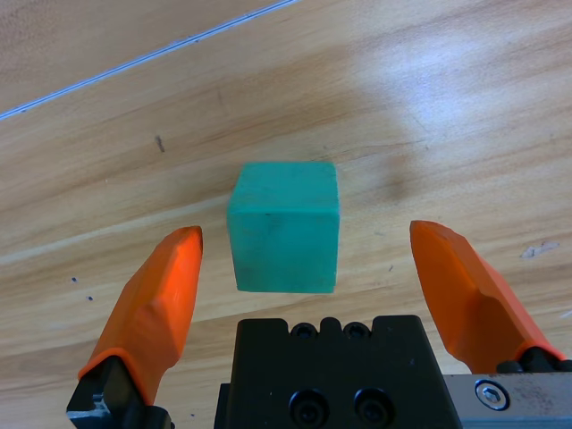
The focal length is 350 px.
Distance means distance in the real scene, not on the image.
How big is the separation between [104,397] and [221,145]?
108mm

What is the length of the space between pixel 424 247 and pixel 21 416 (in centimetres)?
36.9

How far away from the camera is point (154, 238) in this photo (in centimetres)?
18.5

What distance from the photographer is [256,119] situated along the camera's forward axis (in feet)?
0.483

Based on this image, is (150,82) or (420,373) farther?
(150,82)

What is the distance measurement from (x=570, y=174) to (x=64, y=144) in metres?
0.225

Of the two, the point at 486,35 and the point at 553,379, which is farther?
the point at 486,35

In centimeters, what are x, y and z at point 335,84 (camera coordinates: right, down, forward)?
(2.0, -5.2, 13.7)

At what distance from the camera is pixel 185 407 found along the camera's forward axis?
0.277 meters

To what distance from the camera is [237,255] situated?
134 millimetres

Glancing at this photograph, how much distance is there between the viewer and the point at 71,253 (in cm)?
19.6

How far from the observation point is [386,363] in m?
0.067

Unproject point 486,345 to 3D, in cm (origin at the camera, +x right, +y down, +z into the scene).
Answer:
(5.3, 3.4, 9.2)

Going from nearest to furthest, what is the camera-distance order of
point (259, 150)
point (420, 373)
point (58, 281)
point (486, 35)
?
point (420, 373) → point (486, 35) → point (259, 150) → point (58, 281)

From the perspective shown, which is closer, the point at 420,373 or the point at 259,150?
the point at 420,373

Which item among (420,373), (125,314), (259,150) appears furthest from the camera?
(259,150)

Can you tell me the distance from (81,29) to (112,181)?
0.066 m

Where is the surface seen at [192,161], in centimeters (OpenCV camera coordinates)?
(-4.2, -2.5, 16.0)

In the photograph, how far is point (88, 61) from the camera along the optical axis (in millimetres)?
139

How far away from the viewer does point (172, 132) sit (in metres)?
0.153

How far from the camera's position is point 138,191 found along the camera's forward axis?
0.171 m

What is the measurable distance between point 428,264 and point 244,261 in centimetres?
6.7

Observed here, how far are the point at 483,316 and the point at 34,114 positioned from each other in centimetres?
18.8
